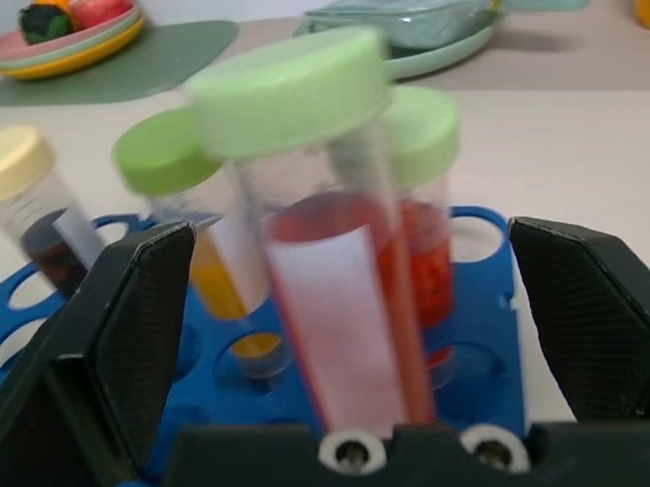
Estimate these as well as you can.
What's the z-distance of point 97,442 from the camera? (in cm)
The depth is 6 cm.
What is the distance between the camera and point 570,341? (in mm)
Somewhere near 82 mm.
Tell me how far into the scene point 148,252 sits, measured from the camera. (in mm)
Somewhere near 79 mm.
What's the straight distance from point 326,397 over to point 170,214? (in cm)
8 cm
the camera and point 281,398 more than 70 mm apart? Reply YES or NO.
YES
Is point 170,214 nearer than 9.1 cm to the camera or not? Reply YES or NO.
NO
